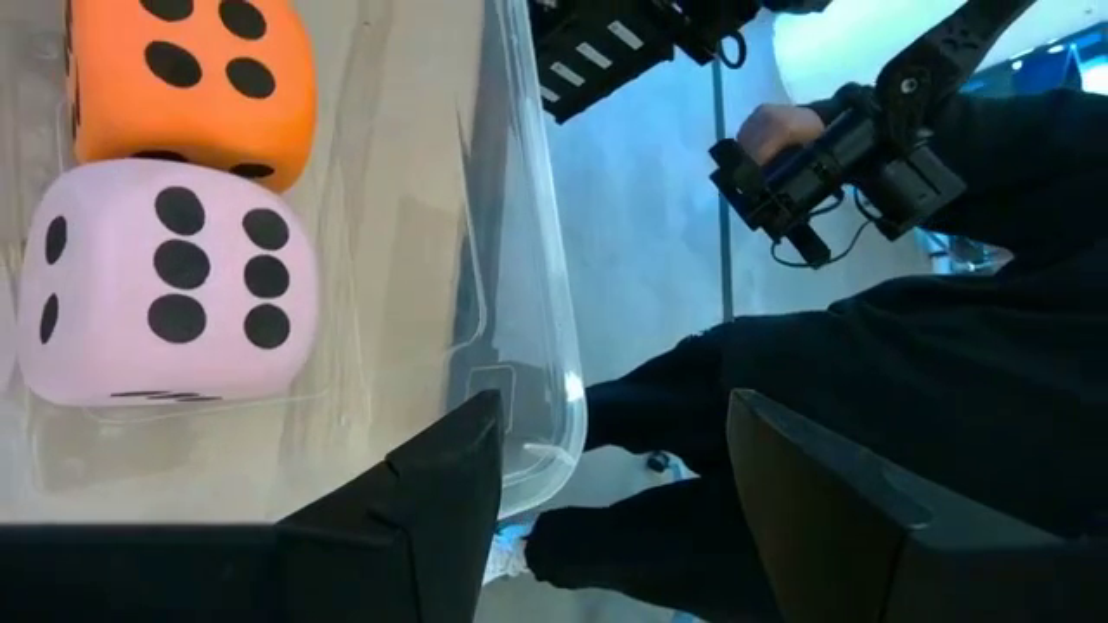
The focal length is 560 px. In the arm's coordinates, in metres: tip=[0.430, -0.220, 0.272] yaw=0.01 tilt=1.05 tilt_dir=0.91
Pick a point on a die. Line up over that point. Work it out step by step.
Die: pixel (167, 314)
Spot straight below the gripper: (204, 497)
Gap right in the picture ≈ -0.053 m
Gap up in the picture ≈ 0.048 m
Picture right, in the arm's axes = (cos(yaw), sin(yaw)) = (cos(0.01), sin(0.01)) = (1.000, 0.010)
Picture up, in the arm's axes = (-sin(yaw), cos(yaw)) = (-0.010, 1.000)
Move = gap right × picture right + gap up × picture up = -0.053 × (1.000, 0.010) + 0.048 × (-0.010, 1.000) = (-0.053, 0.047) m
Target = tip + move = (0.430, -0.220) + (-0.053, 0.047) = (0.377, -0.173) m
Length of the move = √((-0.053)² + 0.047²) = 0.071 m
Lined up before the move (within 0.02 m)? 0.071 ≥ 0.02, so no
